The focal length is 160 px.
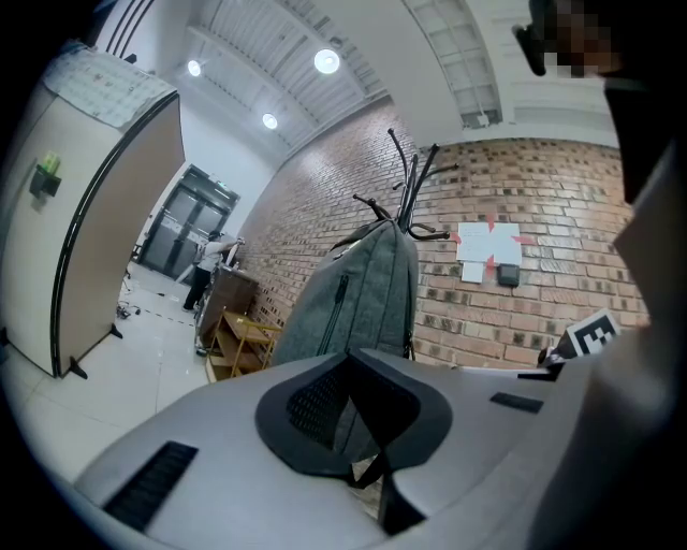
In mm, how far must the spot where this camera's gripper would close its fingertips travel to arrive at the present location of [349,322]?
97

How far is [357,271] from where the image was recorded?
0.240 m

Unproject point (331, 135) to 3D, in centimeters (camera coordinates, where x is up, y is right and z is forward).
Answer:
(288.6, -30.3, 277.9)

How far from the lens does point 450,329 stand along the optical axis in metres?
0.572

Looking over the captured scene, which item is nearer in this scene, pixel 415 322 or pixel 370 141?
pixel 415 322

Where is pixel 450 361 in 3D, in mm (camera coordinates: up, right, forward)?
(-346, 411, 525)

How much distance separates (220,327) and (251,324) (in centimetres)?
79.4

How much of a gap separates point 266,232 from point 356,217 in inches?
72.25

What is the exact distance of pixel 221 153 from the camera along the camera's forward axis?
10.506 ft

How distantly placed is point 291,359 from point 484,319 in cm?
68.5

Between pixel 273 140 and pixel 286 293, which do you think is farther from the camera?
pixel 273 140

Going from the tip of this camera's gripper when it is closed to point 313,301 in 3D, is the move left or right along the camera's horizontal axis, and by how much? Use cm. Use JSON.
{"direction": "left", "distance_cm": 5.9}

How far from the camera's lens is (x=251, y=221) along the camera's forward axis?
11.964ft

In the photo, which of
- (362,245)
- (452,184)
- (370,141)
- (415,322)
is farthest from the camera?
(370,141)

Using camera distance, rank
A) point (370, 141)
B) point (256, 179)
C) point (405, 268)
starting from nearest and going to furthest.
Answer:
point (405, 268) → point (370, 141) → point (256, 179)

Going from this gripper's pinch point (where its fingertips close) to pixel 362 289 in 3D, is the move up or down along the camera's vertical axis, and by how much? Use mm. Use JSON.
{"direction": "up", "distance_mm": 31}

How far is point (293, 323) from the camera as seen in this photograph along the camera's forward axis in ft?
0.870

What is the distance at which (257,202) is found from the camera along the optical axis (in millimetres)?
4392

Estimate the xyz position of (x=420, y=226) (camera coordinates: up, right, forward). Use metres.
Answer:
(0.174, 0.273, 0.549)

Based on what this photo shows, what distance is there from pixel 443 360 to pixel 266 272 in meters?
1.876

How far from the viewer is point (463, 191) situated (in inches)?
29.00

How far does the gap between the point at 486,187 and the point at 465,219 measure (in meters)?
0.260

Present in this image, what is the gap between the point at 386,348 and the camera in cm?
17.6

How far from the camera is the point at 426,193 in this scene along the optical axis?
0.884 m

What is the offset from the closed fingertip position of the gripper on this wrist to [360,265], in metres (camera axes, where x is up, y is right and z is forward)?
(0.065, 0.014, 0.134)

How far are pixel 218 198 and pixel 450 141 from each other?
5084mm

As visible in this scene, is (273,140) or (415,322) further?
(273,140)
